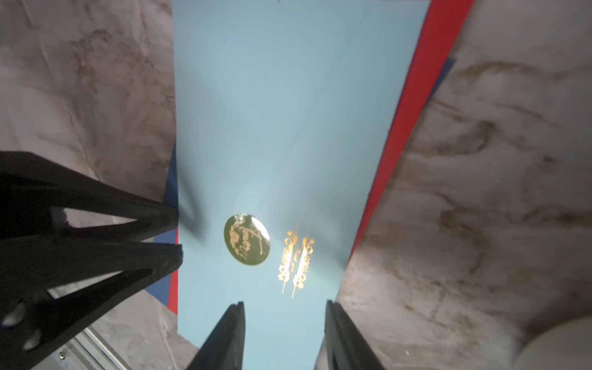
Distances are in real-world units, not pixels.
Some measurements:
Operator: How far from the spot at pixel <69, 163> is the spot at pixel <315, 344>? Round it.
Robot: 23 centimeters
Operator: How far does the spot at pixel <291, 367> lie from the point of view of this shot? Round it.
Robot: 15 centimeters
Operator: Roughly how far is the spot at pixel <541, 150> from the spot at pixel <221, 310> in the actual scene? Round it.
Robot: 19 centimeters
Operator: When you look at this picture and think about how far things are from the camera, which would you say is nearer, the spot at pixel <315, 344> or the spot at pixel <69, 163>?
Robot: the spot at pixel <315, 344>
